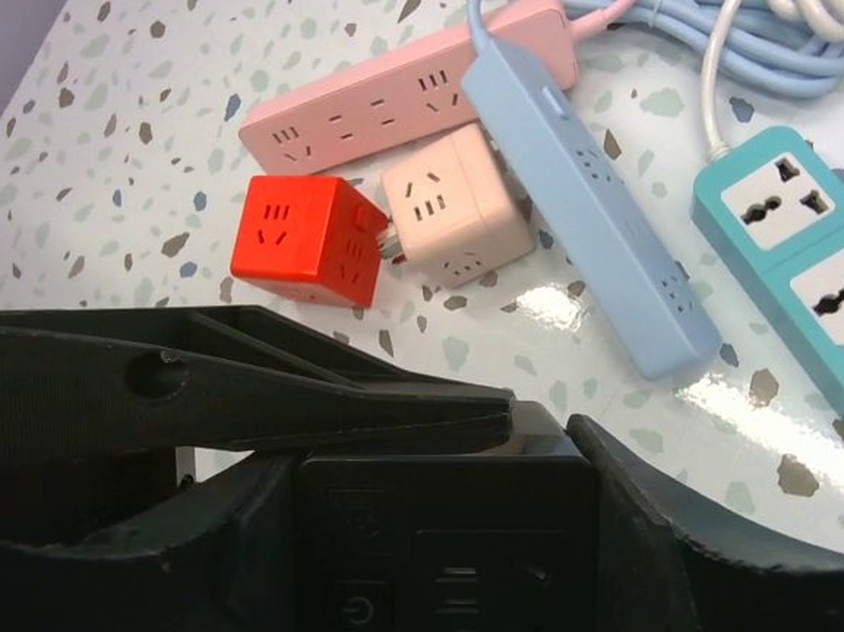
Q: Suppose something hits the pale blue power strip @ (639, 286) on the side opposite the teal power strip @ (825, 274). Does the pale blue power strip @ (639, 286) move left or right in the image?
A: left
B: right
A: B
Q: In the camera's image, would moving the teal power strip @ (825, 274) straight to the left head it toward the pale blue power strip @ (639, 286)?
A: yes
B: no
A: A
